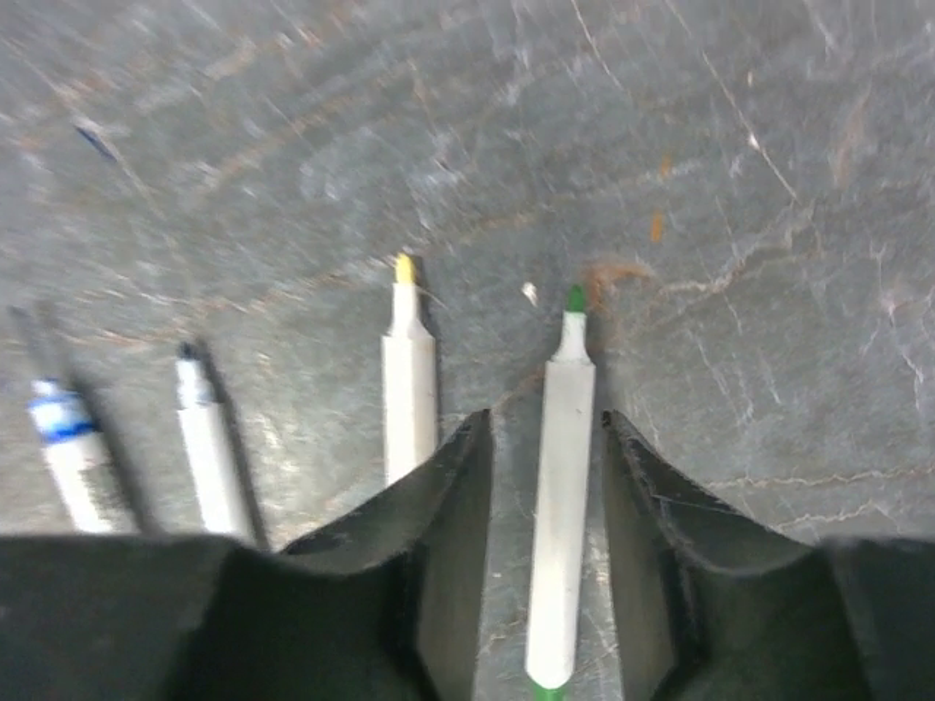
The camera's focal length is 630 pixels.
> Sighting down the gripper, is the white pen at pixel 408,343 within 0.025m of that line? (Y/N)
N
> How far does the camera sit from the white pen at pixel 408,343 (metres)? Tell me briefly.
0.159m, roughly.
